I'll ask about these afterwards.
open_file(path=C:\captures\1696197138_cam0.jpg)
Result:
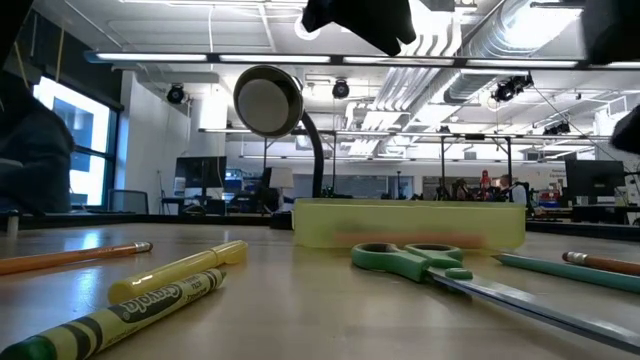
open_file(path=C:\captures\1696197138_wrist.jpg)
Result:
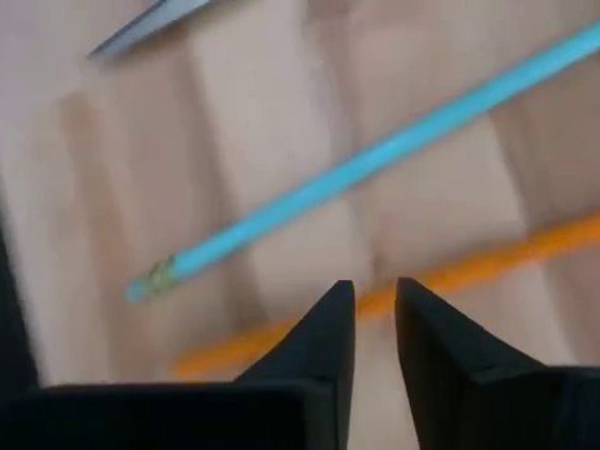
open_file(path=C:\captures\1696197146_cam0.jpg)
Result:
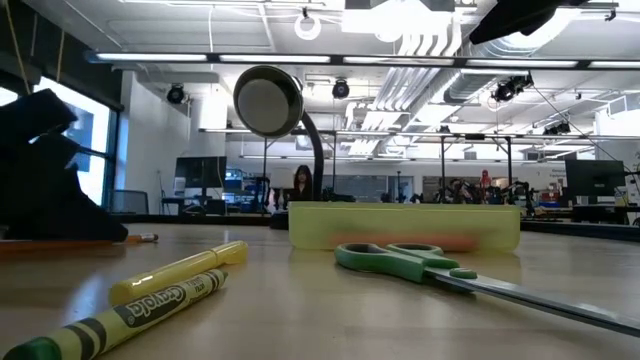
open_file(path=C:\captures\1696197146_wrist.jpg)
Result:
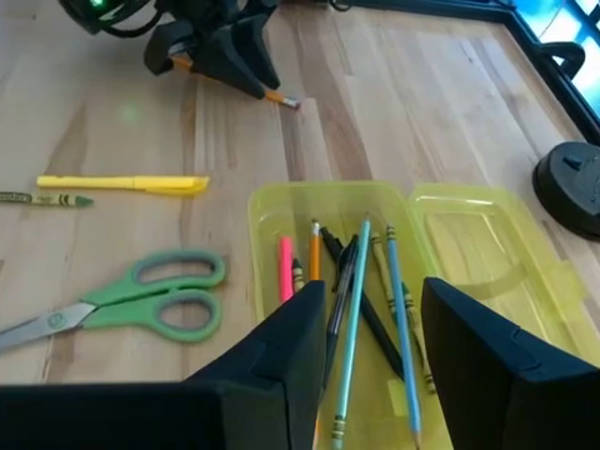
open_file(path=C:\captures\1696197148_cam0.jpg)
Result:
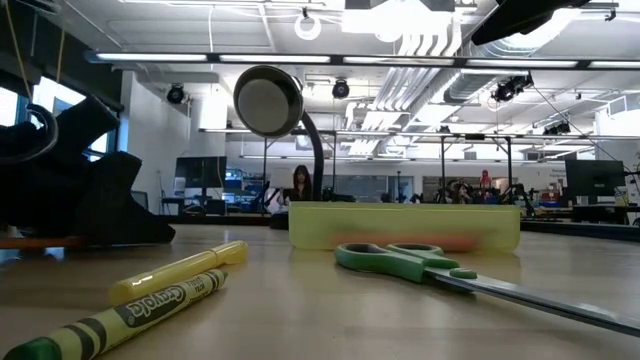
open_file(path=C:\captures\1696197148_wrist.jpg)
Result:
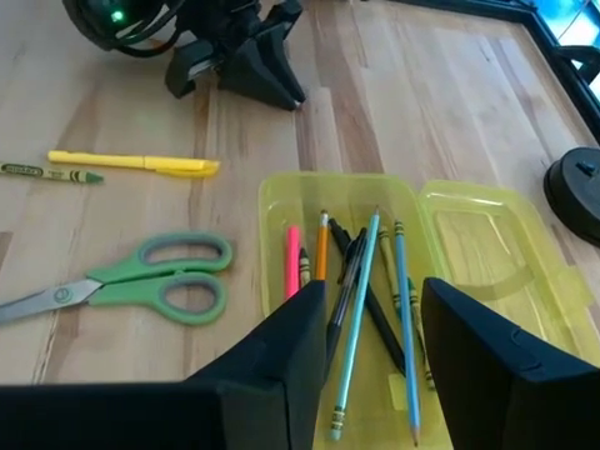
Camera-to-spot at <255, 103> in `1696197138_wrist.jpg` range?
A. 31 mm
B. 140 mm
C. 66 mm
B

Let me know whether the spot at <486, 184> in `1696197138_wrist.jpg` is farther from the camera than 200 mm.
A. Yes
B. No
B

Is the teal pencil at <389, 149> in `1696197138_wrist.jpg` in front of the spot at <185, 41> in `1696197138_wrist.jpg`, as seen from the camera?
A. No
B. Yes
B

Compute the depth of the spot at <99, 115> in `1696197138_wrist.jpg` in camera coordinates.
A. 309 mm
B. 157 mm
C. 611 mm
B

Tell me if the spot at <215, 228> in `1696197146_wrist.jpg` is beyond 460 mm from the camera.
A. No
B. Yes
A

